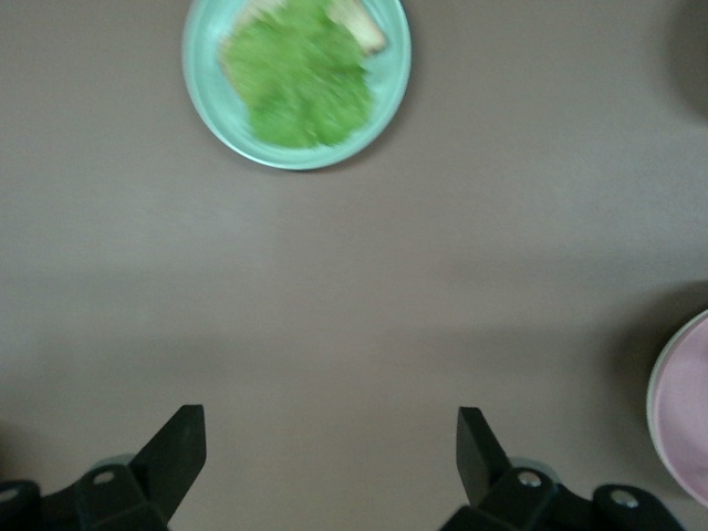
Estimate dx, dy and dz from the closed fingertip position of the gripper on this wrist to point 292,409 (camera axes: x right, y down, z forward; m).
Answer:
(-0.053, 0.075, 0.256)

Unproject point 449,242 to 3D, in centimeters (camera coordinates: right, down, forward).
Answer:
(8.5, -2.5, 39.6)

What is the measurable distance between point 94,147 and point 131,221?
0.263ft

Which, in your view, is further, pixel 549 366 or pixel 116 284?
pixel 116 284

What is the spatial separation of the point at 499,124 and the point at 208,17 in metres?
0.278

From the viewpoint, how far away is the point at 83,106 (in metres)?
0.413

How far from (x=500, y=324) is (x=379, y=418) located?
146mm

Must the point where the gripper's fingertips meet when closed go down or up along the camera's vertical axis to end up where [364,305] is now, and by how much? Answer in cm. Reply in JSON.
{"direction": "up", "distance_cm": 2.9}

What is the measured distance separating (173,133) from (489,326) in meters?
0.352

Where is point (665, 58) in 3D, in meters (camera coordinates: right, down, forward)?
(0.266, -0.183, 0.367)

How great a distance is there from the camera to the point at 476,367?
1.321 ft

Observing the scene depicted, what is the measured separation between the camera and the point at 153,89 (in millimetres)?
407

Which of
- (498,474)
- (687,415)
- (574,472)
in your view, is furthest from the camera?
(574,472)

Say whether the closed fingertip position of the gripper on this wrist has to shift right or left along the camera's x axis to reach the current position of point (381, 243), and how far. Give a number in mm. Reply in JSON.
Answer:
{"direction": "right", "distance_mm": 32}

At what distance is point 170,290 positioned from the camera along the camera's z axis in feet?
1.385

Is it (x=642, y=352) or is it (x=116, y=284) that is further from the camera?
(x=116, y=284)

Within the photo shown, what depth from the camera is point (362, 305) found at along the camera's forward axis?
407mm

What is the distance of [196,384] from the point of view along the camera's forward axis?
0.427 meters

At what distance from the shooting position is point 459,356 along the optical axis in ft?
1.323

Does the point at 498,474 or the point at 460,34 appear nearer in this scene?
the point at 498,474

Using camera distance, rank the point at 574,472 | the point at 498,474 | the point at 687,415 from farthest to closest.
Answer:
the point at 574,472 → the point at 687,415 → the point at 498,474

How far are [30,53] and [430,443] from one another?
0.540 meters

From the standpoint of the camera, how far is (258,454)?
0.427 m

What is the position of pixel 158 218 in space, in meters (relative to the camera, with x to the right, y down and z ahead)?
(-0.194, -0.051, 0.417)

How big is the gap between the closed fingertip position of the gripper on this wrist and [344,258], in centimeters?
25.2

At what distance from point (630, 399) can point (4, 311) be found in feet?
2.042

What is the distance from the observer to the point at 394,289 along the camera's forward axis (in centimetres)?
40.3
